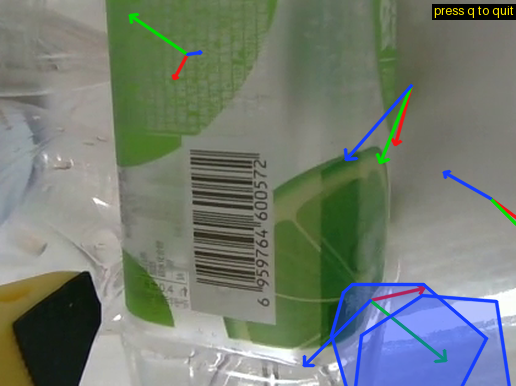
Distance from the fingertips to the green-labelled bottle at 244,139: 0.036 metres.
